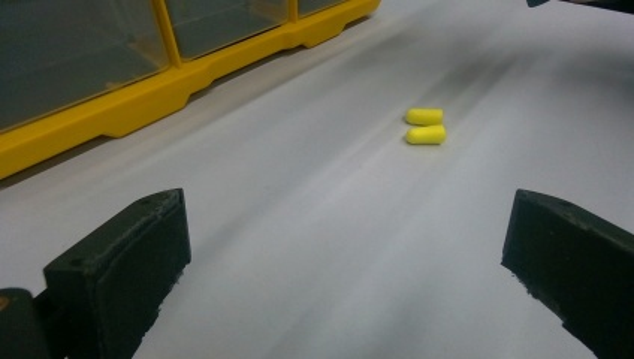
Estimate the camera's range to the spot at pixel column 42, row 36. [centimetres] Return JSON.
Answer: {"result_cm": 16.8}
What is the Euclidean distance between the earplugs at pixel column 425, row 126 and the spot at pixel column 524, row 45, in centimetres? Return JSON.
Answer: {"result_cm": 20.2}
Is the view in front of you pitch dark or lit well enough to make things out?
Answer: Lit well enough
depth of the earplugs at pixel column 425, row 126
[centimetres] Return JSON.
Answer: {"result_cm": 23.4}
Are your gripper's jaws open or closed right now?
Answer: My gripper's jaws are open, with a wide gap between them.
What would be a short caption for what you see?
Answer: Two yellow earplugs on a white surface
Hey, which is nearer the camera, the spot at pixel column 180, row 259 or the spot at pixel column 159, row 157? Return JSON.
Answer: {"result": "spot at pixel column 180, row 259"}
